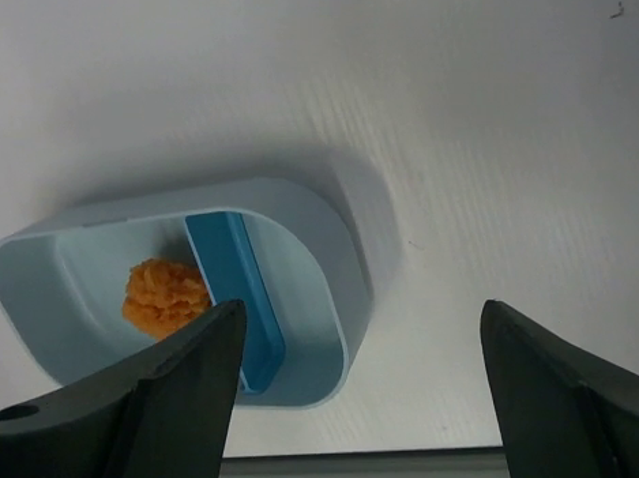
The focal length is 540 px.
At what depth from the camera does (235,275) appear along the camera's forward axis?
0.849 ft

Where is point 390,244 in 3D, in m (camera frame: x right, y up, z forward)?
(0.031, -0.002, 0.235)

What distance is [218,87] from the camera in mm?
232

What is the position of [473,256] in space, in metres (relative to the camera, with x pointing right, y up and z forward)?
(0.065, -0.008, 0.222)

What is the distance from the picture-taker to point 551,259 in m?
0.21

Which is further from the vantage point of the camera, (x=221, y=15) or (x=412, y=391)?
(x=412, y=391)

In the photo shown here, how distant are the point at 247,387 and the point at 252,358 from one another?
0.045 feet

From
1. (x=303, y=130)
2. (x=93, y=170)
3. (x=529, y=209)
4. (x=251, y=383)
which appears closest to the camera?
(x=529, y=209)

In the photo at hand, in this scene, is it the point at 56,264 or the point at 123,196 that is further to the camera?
the point at 56,264

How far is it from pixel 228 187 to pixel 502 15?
128mm

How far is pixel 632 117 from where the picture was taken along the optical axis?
17.6 cm

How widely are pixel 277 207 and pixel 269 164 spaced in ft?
0.12

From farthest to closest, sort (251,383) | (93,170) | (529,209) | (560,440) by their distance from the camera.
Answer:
(93,170), (251,383), (529,209), (560,440)

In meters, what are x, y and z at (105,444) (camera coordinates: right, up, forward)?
(-0.028, -0.027, 0.073)

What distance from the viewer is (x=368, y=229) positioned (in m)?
0.23

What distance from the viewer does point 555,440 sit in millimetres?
89

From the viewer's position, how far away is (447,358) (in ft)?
0.82

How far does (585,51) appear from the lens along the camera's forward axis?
0.17 m

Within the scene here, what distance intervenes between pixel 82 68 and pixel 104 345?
15.9 cm

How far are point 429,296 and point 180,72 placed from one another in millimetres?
147

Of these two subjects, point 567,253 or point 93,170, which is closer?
point 567,253

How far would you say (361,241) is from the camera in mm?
240

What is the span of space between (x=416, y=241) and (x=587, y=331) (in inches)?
3.26
